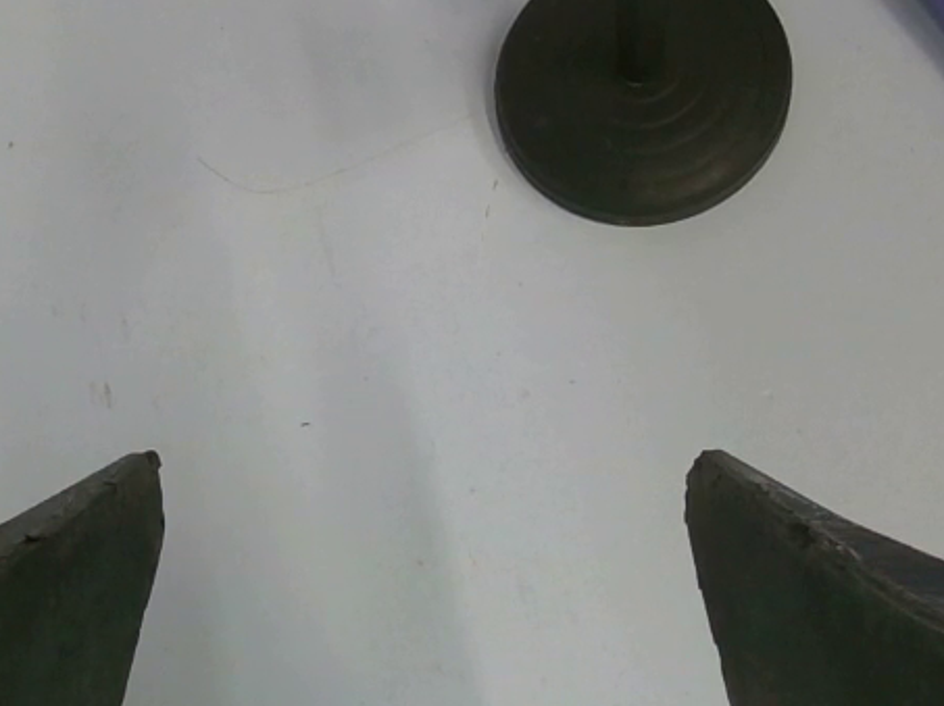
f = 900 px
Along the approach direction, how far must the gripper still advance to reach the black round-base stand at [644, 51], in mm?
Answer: about 196 millimetres
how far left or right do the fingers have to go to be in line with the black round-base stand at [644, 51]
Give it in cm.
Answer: right: 7.4 centimetres
